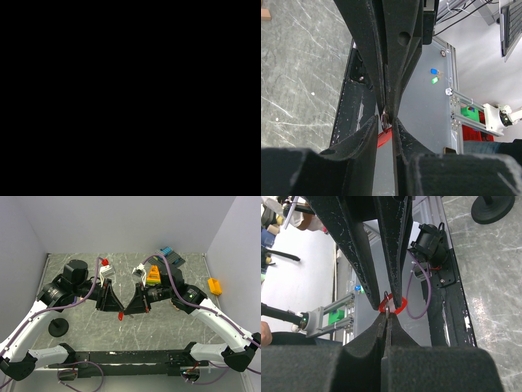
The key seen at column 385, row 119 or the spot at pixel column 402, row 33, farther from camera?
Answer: key seen at column 385, row 119
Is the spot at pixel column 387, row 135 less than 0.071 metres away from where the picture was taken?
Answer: no
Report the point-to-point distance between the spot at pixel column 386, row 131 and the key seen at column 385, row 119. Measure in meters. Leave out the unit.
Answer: 0.011
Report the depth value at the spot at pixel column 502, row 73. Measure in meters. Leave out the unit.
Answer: 1.463
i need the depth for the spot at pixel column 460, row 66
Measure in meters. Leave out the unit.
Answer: 1.400
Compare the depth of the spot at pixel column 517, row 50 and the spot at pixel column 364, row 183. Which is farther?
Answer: spot at pixel column 517, row 50
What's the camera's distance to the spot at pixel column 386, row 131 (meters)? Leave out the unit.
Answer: 0.151
